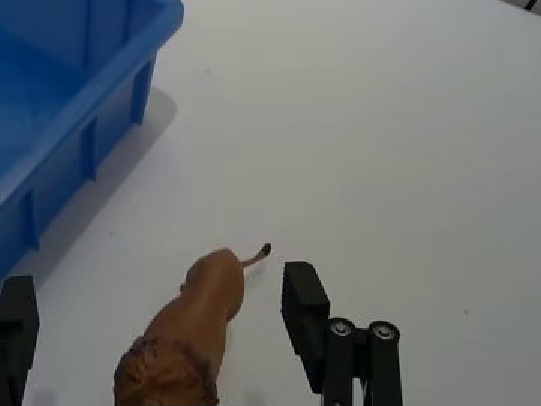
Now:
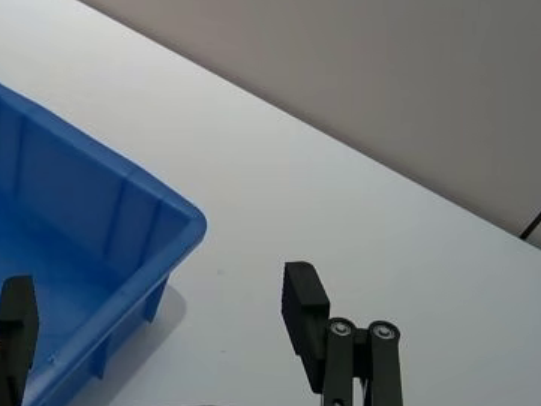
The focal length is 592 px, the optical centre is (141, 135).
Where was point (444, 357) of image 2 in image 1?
[442, 127]
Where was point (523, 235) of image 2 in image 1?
[528, 6]
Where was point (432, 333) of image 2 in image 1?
[430, 106]
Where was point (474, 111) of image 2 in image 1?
out of view
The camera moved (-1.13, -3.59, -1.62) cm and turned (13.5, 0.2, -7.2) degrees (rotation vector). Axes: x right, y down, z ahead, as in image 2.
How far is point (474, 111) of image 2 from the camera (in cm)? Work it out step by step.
In image 1: out of view, so can't triangulate
Depth ≈ 46.7 cm
